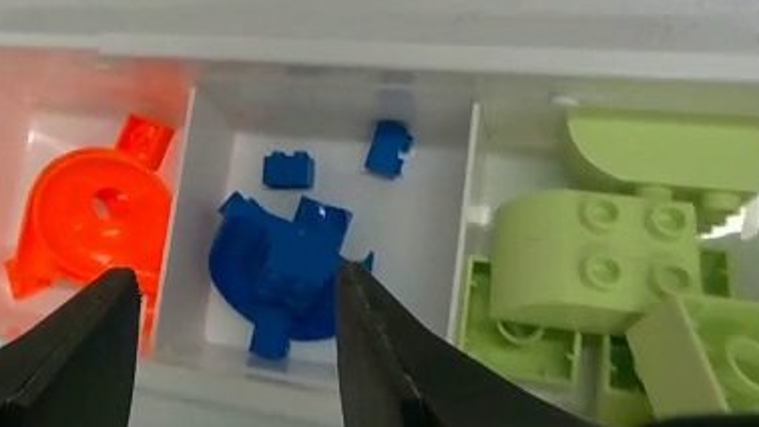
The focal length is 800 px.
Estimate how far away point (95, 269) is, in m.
0.27
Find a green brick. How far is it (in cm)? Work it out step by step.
Location: (587, 263)
Opposite edges: (492, 259), (698, 266)
Span in pixels = sqrt((698 - 492)^2 + (266 - 259)^2) = 206 px
True span: about 4.9 cm
Depth = focal length * true span / span in pixels = 800 * 4.9 / 206 = 19.0 cm
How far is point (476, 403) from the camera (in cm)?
8.1
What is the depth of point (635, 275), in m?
0.19
